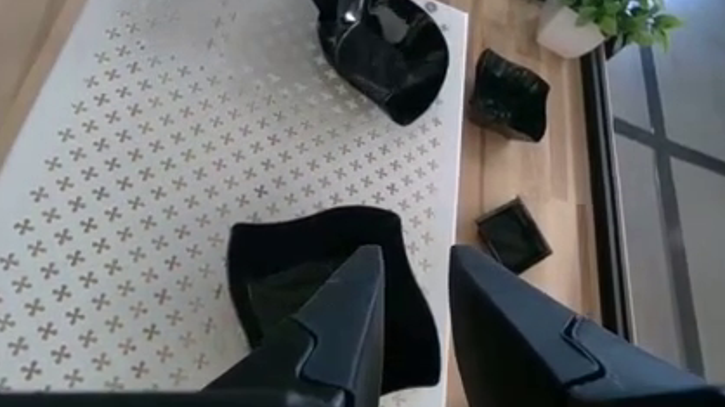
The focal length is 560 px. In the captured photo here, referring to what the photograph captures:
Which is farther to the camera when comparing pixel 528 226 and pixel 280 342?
pixel 528 226

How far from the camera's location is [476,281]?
0.292ft

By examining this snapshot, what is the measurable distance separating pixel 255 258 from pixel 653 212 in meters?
1.974

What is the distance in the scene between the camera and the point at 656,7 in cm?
58.4

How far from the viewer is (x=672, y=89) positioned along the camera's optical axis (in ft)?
7.416

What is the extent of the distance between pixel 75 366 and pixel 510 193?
0.428 meters

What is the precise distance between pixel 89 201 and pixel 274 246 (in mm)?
89

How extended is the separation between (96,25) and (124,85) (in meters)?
0.038

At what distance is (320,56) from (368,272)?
10.64 inches

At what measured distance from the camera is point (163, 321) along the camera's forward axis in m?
0.255

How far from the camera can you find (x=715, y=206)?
2.068 meters

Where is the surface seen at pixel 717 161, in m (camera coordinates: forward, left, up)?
(2.179, -1.403, 0.165)

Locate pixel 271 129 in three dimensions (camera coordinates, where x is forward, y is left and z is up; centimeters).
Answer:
(31.2, 5.0, 4.1)

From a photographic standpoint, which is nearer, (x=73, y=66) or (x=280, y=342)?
(x=280, y=342)

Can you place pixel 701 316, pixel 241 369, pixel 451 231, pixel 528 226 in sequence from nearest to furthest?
pixel 241 369 → pixel 451 231 → pixel 528 226 → pixel 701 316

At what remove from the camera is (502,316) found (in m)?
0.077

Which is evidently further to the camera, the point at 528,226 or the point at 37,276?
the point at 528,226

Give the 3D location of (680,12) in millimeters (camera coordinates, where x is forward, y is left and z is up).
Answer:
(2524, -1473, 882)

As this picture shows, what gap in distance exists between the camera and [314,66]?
1.108 ft

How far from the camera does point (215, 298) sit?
0.876 feet

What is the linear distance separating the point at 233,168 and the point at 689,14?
2.898 m

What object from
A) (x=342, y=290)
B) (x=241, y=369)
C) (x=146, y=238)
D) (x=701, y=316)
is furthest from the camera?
(x=701, y=316)

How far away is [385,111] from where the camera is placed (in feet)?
1.066
